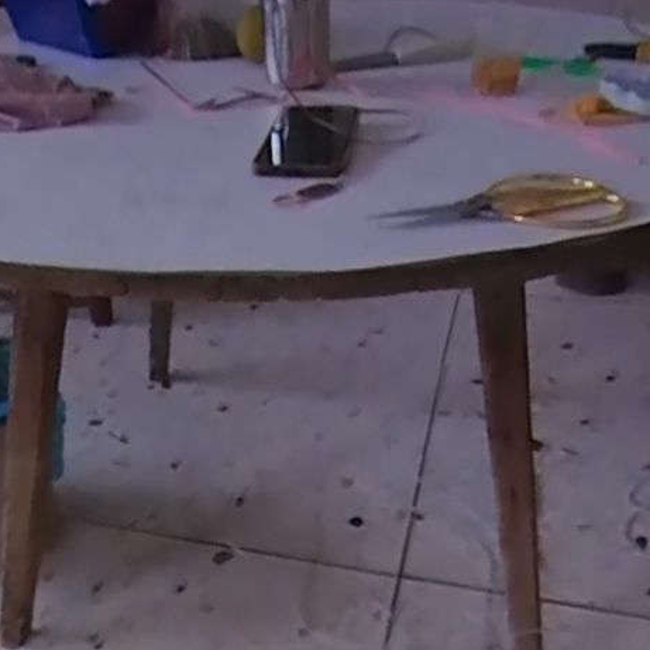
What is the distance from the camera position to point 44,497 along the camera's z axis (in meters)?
1.205

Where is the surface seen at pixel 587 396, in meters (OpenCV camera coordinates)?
(0.458, 0.126, 1.510)

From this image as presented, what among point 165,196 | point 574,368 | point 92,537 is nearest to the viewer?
point 165,196

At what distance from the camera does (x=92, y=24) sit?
1.141 m

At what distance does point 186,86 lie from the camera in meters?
1.083

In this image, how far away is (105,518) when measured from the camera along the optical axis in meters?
1.248

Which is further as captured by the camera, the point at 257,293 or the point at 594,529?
the point at 594,529

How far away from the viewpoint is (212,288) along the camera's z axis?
1.778 feet

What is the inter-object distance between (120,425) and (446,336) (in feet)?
1.913

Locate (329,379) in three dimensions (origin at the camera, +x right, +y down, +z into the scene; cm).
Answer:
(0.7, 9.8, 151.8)

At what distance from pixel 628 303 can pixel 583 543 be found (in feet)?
2.272

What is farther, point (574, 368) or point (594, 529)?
point (574, 368)

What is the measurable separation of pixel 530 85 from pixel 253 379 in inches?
28.46

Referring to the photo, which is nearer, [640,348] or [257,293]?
[257,293]

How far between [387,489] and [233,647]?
38.0cm

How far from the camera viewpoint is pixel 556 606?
1.081 meters

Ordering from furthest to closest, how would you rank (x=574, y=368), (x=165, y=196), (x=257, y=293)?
(x=574, y=368), (x=165, y=196), (x=257, y=293)

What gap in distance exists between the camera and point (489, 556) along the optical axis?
1174 millimetres

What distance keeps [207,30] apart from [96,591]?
789 millimetres

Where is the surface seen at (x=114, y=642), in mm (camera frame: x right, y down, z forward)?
(-260, 392, 1042)

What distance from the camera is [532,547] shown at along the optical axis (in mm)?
906

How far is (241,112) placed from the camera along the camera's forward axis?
0.876 metres

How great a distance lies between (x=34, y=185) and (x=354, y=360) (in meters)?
0.794
